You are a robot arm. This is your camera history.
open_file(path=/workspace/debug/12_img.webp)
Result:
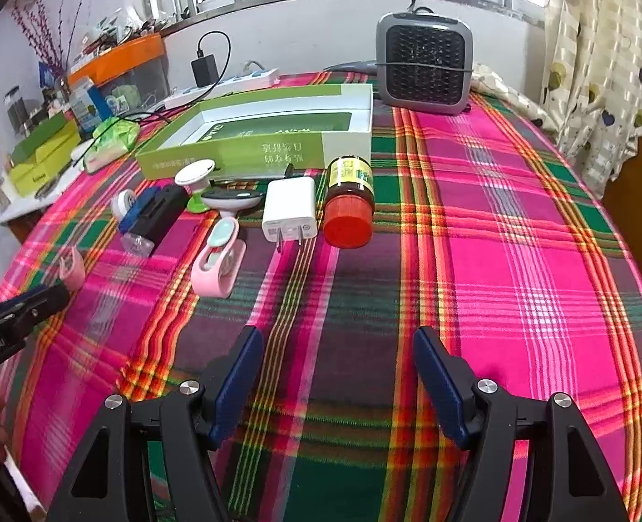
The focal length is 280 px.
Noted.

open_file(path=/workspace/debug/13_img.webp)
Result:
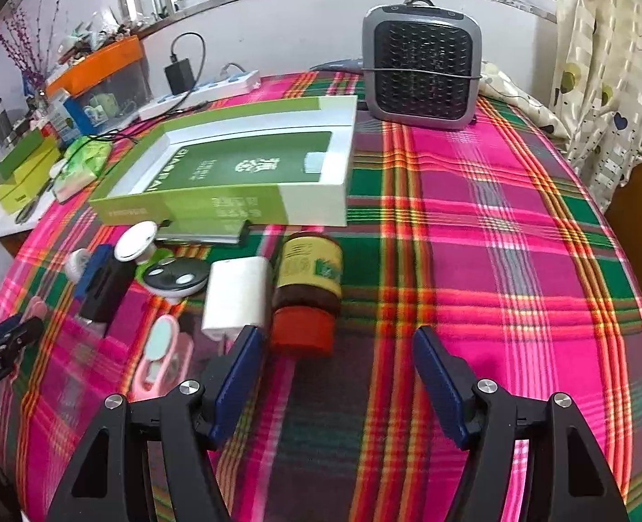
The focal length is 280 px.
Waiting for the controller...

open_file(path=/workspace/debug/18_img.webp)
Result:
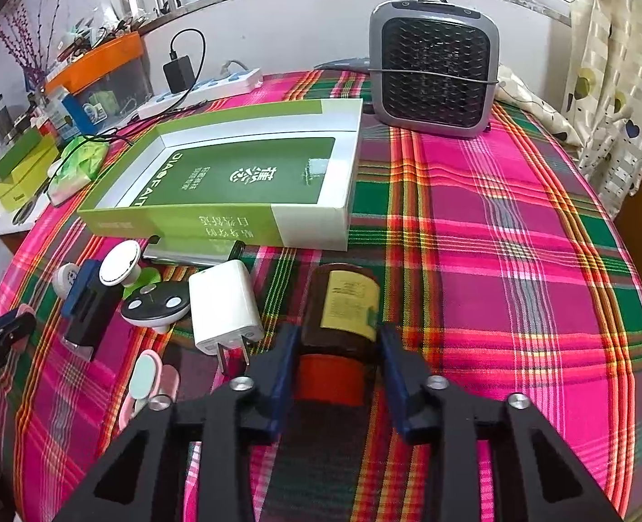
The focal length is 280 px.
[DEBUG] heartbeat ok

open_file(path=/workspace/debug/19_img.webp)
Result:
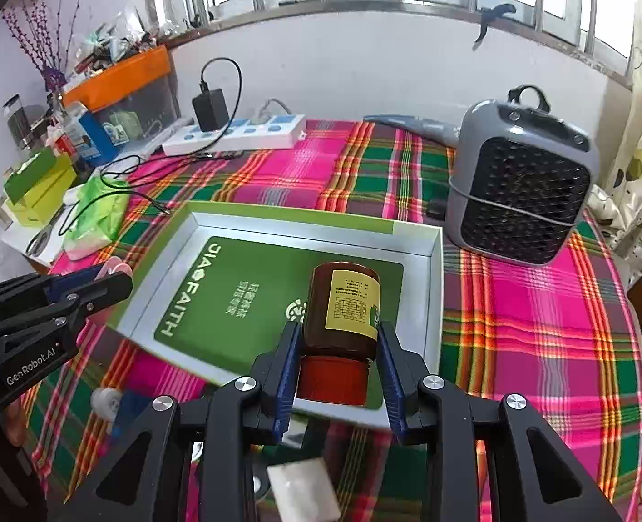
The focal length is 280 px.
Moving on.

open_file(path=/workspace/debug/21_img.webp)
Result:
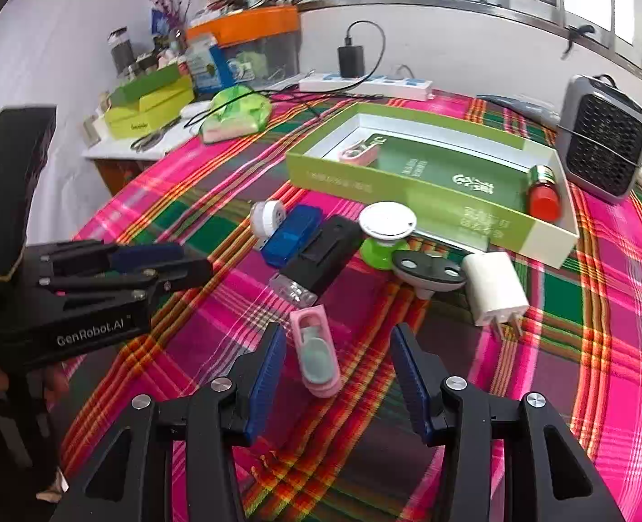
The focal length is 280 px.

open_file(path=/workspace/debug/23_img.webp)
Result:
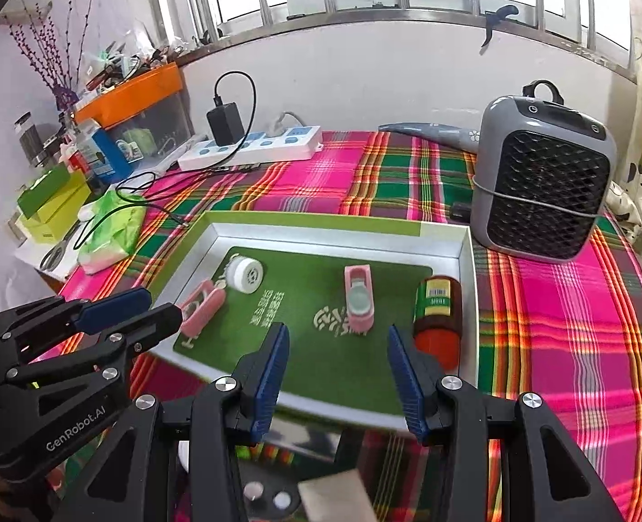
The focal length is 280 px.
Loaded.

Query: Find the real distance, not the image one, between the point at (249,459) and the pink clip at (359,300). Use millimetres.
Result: 121 millimetres
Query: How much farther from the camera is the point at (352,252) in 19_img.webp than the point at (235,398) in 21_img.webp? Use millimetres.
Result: 158 millimetres
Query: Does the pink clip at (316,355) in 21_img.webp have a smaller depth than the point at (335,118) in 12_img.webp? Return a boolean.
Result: True
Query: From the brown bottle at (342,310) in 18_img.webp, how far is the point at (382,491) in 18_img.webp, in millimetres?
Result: 79 millimetres
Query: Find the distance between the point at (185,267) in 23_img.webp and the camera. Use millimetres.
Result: 240 millimetres
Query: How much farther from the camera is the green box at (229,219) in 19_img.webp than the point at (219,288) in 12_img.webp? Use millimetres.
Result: 117 millimetres
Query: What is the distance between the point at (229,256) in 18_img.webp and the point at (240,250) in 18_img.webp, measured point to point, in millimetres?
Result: 9 millimetres
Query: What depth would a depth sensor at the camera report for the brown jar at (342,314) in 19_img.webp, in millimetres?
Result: 100 millimetres
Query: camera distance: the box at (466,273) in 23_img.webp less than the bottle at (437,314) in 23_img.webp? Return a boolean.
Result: False
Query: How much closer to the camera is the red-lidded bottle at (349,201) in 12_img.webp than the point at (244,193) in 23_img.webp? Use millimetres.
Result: 183 millimetres
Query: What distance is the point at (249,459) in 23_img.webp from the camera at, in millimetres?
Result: 130 millimetres
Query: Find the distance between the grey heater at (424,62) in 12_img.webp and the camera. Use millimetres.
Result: 245 millimetres
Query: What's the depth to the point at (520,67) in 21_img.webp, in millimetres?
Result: 384 millimetres
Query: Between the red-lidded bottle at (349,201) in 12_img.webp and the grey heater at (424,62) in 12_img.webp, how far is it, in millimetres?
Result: 240 millimetres
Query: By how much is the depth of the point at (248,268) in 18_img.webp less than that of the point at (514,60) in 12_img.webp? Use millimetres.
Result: 290 millimetres
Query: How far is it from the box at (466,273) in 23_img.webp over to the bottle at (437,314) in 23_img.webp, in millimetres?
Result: 49 millimetres
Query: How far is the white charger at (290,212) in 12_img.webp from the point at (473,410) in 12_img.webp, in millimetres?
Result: 136 millimetres
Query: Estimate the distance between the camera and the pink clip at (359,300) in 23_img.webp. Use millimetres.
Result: 175 millimetres
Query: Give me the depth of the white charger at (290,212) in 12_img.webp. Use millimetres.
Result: 161 millimetres
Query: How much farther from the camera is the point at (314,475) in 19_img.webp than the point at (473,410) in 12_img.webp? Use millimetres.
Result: 53 millimetres
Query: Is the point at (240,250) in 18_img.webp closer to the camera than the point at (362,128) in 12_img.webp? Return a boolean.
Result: True
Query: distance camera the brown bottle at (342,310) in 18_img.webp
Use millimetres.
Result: 103 millimetres
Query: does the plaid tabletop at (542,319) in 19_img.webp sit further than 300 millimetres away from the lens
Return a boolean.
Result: False
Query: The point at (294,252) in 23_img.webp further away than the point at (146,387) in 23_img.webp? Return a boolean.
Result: True
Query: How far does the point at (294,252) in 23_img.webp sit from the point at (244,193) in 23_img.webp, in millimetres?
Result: 137 millimetres
